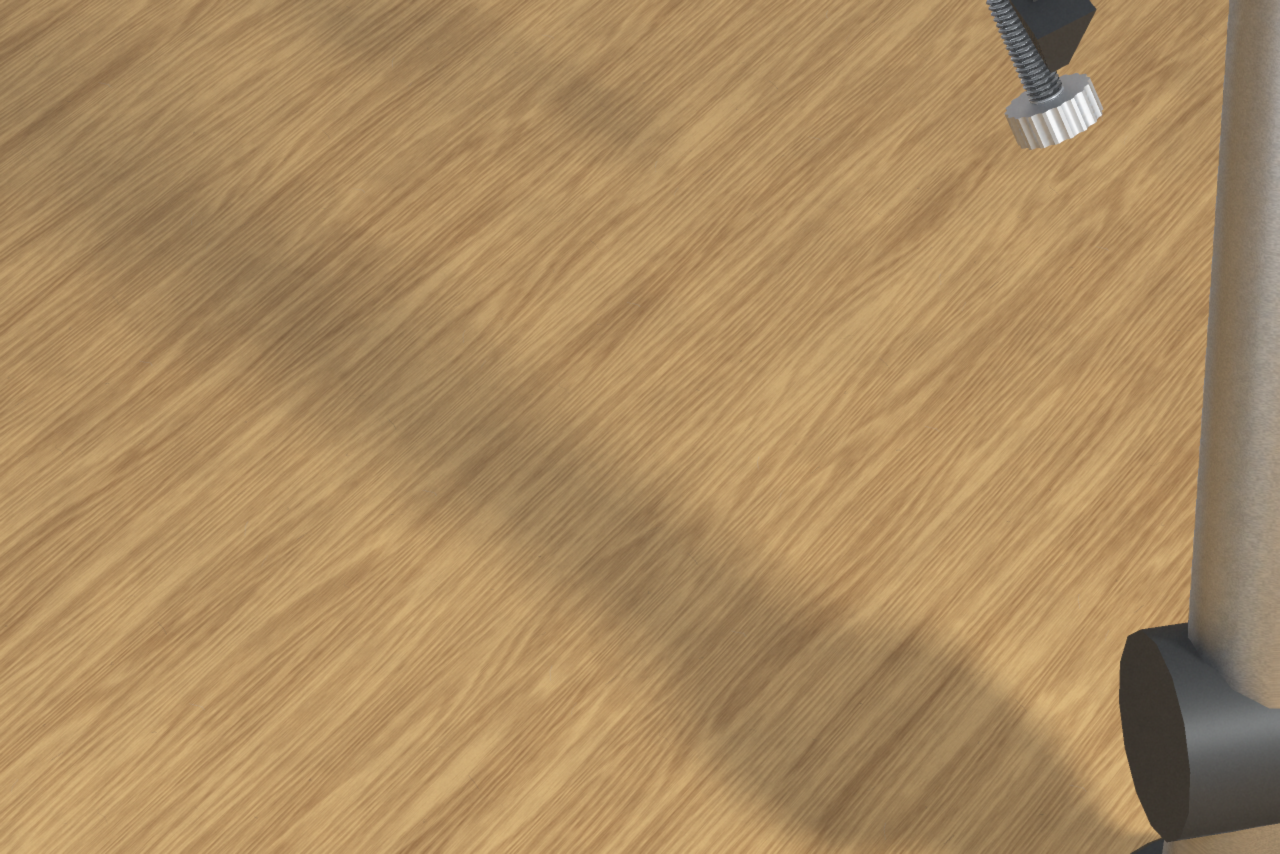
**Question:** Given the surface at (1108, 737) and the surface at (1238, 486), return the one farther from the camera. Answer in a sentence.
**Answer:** The surface at (1108, 737) is further away.

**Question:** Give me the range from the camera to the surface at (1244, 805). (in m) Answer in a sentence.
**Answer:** The camera is 1.56 m from the surface at (1244, 805).

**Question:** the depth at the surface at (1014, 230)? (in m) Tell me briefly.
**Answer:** Maybe 2.15 m.

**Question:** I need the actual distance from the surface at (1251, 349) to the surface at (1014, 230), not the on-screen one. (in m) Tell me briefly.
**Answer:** Estimated: 0.69 m.

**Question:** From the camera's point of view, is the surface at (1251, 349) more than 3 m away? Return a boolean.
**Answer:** false

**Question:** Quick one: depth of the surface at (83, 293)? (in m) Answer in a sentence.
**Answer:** It's about 2.10 m away.

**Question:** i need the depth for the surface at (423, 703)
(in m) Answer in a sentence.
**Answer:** I'd say 1.84 m.

